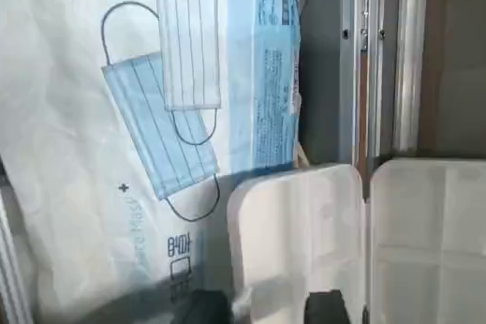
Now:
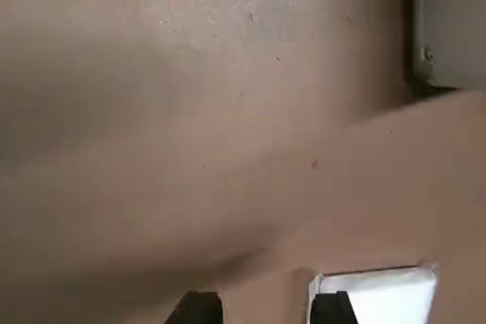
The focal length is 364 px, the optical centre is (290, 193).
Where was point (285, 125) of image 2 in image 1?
out of view
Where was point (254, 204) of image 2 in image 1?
out of view
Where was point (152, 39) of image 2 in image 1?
out of view
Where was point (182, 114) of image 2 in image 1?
out of view
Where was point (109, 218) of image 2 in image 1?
out of view
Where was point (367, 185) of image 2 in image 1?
out of view
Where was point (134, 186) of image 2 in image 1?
out of view
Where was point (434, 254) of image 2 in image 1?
out of view
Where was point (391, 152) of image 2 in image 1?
out of view
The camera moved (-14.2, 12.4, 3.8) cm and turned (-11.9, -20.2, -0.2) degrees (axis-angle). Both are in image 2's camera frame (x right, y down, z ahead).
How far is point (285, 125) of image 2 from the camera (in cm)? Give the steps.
In image 1: out of view, so can't triangulate
Depth by eye ≈ 19.9 cm
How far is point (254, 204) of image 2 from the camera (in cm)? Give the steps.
In image 1: out of view, so can't triangulate
Depth by eye ≈ 20.7 cm
